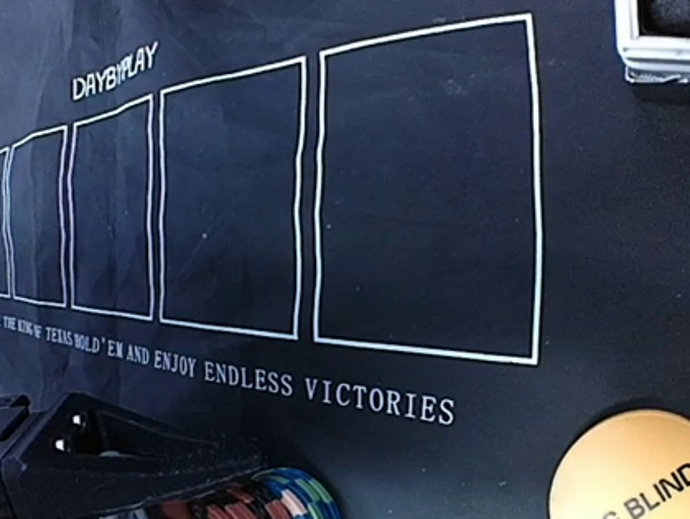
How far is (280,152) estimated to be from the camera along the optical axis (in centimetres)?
18.6

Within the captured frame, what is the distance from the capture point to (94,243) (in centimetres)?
24.7

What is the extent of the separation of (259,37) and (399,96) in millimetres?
64

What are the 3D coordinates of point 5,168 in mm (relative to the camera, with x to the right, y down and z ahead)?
(-214, -60, 309)

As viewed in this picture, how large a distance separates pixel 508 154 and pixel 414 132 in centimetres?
2.9

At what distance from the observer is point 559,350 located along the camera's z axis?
0.137 metres

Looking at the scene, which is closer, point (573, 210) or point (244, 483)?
point (573, 210)

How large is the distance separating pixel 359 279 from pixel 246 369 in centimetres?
5.7

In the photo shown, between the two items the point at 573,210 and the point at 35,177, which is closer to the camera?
the point at 573,210

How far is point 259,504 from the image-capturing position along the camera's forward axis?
0.534 ft

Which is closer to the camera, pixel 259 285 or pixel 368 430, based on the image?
pixel 368 430

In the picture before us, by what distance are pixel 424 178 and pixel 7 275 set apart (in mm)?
277

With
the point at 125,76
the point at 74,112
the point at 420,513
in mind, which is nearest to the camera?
the point at 420,513

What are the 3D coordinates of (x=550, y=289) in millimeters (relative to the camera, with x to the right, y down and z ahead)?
(53, 7, 138)

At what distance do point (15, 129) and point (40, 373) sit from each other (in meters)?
0.152

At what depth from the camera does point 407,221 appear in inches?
6.33

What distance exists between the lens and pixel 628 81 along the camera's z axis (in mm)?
127

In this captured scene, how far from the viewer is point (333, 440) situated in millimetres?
173

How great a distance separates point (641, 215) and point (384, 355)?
8.3 centimetres

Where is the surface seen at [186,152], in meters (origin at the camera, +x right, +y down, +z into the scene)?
(-0.061, -0.042, 0.211)

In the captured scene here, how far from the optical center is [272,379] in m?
0.187

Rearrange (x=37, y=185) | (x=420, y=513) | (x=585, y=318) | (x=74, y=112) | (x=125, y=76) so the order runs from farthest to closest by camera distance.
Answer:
(x=37, y=185), (x=74, y=112), (x=125, y=76), (x=420, y=513), (x=585, y=318)

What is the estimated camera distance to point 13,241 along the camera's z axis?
0.985 feet
